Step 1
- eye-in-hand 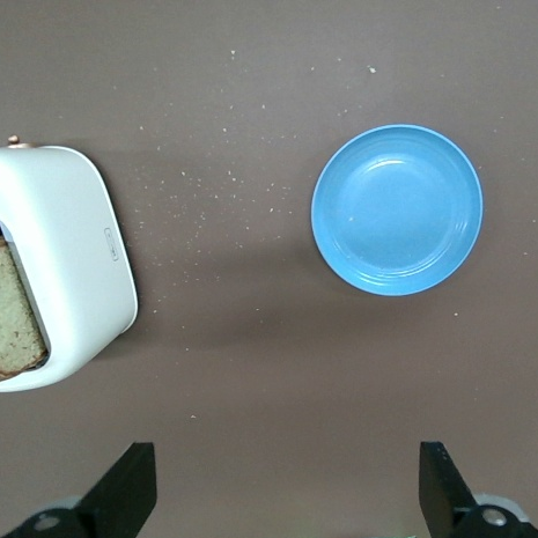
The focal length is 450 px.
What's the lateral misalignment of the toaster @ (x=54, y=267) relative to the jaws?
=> Left 22.4 cm.
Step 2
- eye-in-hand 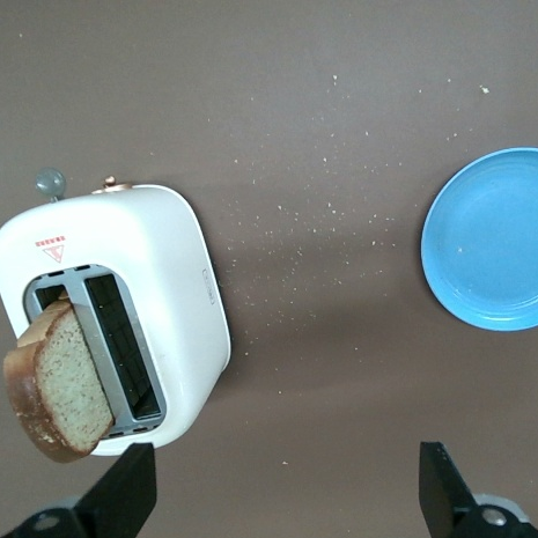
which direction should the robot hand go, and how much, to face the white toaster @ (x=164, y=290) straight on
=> Left 11.2 cm, up 3.8 cm.
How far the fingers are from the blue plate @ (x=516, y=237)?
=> Around 41.4 cm.
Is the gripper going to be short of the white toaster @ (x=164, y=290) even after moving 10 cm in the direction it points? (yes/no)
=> Yes.
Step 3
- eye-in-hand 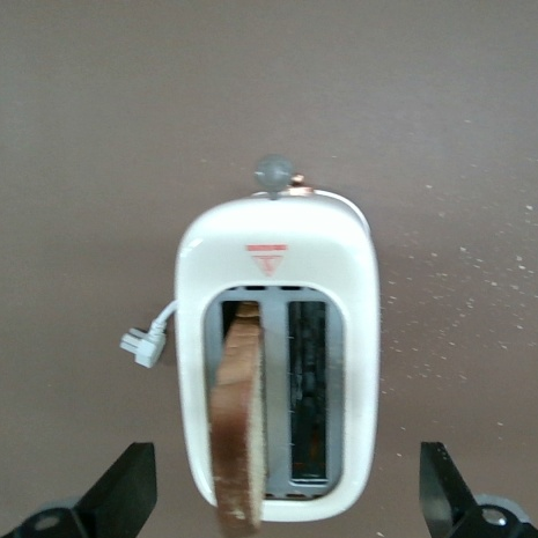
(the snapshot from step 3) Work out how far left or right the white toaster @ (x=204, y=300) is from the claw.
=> Left 5.9 cm.
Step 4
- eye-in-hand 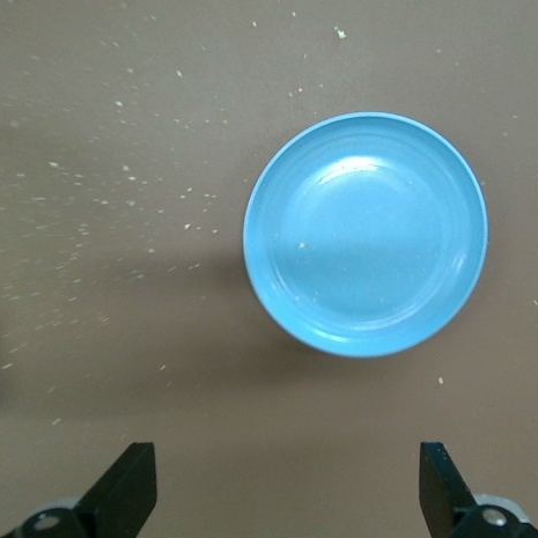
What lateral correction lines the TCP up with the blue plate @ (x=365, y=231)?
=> Right 5.0 cm.
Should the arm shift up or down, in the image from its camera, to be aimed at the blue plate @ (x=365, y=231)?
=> Up.
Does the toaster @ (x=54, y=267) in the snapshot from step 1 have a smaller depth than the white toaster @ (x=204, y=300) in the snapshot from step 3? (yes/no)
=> No.
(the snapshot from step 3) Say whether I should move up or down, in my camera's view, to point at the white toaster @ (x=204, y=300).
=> Up.
